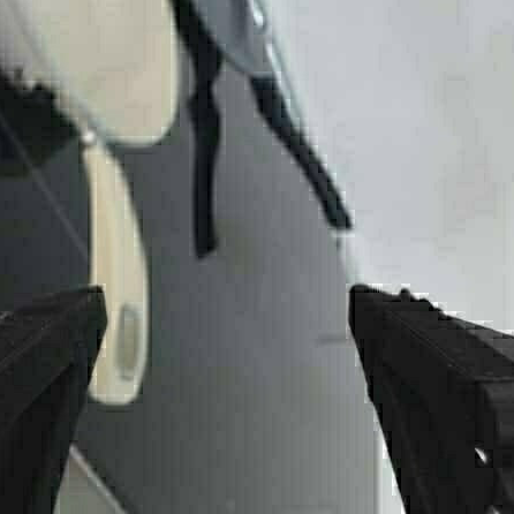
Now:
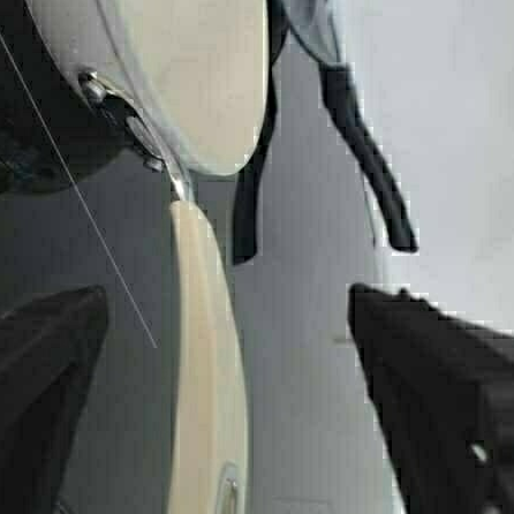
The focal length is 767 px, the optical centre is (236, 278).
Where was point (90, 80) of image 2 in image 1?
[27, 78]
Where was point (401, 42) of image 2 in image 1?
[340, 61]
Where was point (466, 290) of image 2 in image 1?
[430, 281]
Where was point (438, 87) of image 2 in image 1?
[378, 97]
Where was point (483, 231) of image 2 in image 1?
[437, 223]
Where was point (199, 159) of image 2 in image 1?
[116, 133]
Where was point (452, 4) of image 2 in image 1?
[379, 24]
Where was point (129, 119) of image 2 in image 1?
[57, 104]
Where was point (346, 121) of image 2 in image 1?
[279, 126]
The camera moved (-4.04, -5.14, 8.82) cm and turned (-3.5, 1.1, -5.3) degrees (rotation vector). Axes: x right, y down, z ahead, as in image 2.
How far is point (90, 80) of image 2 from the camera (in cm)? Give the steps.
In image 1: (27, 78)
Lens distortion: small
Corrected for the turn = (27, 78) rotated by (3.5, -1.1, 5.3) degrees = (29, 6)
Parallax in y = 6 - 80 = -74 px
Pixels from centre = 6 - 278 = -272 px
Depth = (focal length * move down - pixels from centre * move ahead) / parallax = (767 * (-5.14) - (-272) * 8.82) / (-74) = (-3942.38 - (-2399.04)) / (-74) = -1543.34 / (-74) = 20.9 cm
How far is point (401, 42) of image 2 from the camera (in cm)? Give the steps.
In image 1: (340, 61)
Lens distortion: small
Corrected for the turn = (340, 61) rotated by (3.5, -1.1, 5.3) degrees = (349, 20)
Parallax in x = 349 - 401 = -52 px
Pixels from centre = 349 - 236 = 113 px
Depth = (focal length * move right - pixels from centre * move ahead) / parallax = (767 * (-4.04) - 113 * 8.82) / (-52) = (-3098.68 - 996.66) / (-52) = -4095.34 / (-52) = 78.8 cm
